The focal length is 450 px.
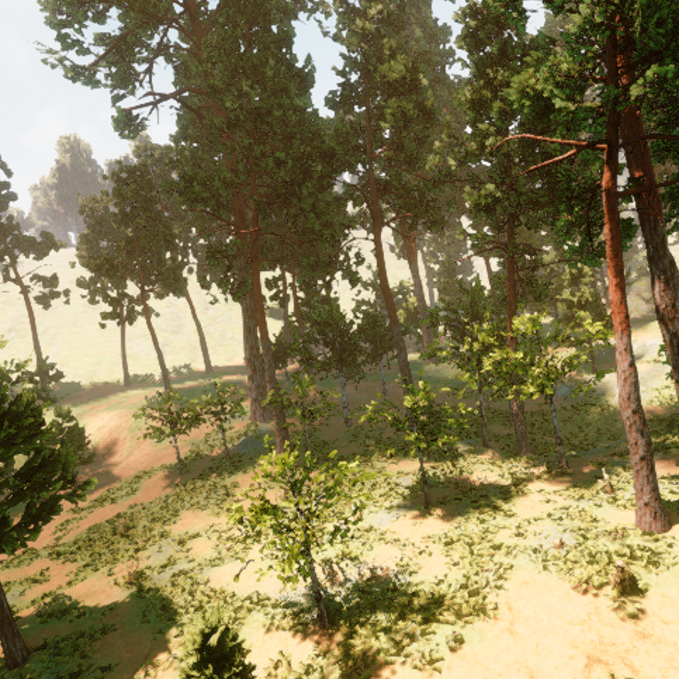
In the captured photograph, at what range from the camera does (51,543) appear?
25078mm

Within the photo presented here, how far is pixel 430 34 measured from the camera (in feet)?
137

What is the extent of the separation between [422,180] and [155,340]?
31.5m

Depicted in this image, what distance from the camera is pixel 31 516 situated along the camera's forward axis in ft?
46.4

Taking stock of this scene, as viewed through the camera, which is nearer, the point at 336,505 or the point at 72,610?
the point at 72,610

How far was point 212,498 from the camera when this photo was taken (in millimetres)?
24238

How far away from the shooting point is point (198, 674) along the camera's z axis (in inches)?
362

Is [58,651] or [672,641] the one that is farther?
[58,651]

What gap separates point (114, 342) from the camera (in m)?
75.6

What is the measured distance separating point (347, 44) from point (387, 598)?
29425 mm

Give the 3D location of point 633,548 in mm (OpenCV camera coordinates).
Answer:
(8557, 6089, 12629)

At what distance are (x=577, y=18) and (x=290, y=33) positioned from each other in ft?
77.2

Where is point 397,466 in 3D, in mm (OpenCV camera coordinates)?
(3278, 7066, 24995)

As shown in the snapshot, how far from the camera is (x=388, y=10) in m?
28.3

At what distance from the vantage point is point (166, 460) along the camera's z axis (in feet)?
114

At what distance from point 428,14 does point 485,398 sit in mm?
36139

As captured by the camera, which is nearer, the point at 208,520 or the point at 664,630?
the point at 664,630

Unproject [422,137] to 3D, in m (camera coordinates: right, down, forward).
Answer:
(5.64, -13.60, 29.90)

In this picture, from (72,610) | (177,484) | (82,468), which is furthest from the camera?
(82,468)

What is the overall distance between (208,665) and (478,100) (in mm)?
23889

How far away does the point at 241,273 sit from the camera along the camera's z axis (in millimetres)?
36860

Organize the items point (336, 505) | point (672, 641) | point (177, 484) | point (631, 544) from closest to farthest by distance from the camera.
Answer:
point (672, 641), point (631, 544), point (336, 505), point (177, 484)

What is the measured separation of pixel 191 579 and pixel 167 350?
59.9 meters
